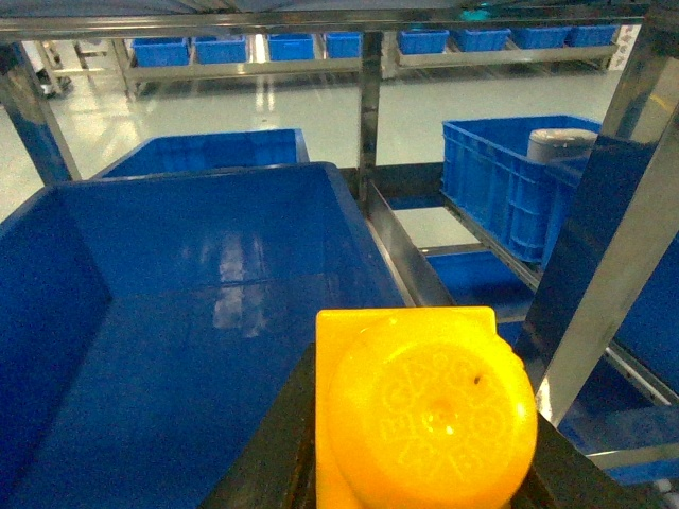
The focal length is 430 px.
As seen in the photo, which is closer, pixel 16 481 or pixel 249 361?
pixel 16 481

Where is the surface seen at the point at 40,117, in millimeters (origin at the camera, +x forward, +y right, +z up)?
(792, -575, 277)

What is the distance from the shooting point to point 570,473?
2.54 inches

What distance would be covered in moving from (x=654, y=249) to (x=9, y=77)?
3.173 feet

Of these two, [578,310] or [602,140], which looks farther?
[578,310]

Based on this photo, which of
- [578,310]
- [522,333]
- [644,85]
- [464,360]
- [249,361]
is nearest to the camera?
[464,360]

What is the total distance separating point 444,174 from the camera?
3.374ft

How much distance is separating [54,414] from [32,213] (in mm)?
214

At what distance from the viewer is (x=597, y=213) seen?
0.223 m

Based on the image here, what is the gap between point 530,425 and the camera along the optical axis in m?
0.064

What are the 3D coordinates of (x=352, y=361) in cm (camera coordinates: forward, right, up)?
(6.8, 0.1, -1.5)

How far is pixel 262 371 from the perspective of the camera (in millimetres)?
481

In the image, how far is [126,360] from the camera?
499mm

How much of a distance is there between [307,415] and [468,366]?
2.8cm

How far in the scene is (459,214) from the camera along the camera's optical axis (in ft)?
3.182

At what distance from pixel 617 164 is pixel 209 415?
1.342ft

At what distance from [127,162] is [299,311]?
1.454 feet

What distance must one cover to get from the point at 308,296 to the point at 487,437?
0.536 metres

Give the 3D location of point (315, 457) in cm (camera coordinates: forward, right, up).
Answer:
(7.1, -0.6, -3.2)

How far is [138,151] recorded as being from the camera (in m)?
0.814

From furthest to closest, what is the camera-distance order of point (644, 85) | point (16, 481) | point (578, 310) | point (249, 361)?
point (249, 361)
point (16, 481)
point (578, 310)
point (644, 85)

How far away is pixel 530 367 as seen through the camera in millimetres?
306
